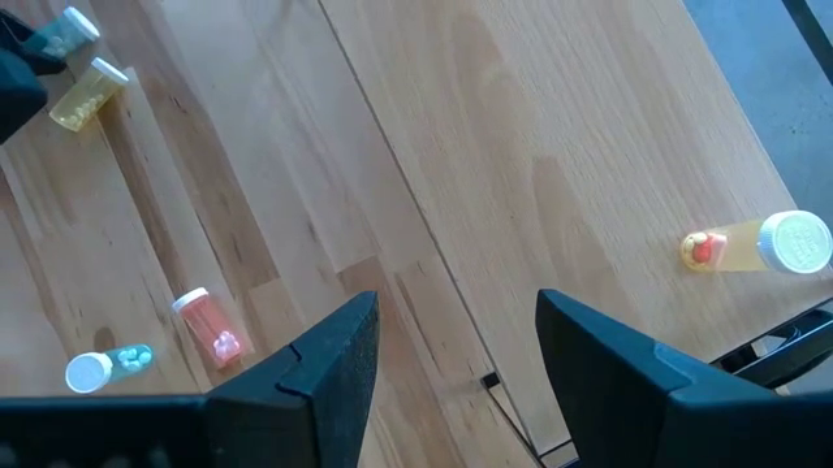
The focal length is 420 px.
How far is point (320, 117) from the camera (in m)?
0.383
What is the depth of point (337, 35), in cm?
23.6
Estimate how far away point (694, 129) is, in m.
0.248
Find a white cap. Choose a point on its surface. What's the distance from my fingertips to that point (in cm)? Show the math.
Where the fingertips would meet: at (466, 307), depth ~ 10.9 cm
White cap: at (794, 234), depth ~ 17.2 cm
Forward = object depth - fingertip depth = 17.2 - 10.9 = 6.3 cm
Right of the fingertips ~ 14.1 cm
Down from the fingertips ~ -1.9 cm
Total distance = sqrt(forward**2 + right**2 + down**2) = sqrt(6.3**2 + 14.1**2 + (-1.9)**2) = 15.6 cm
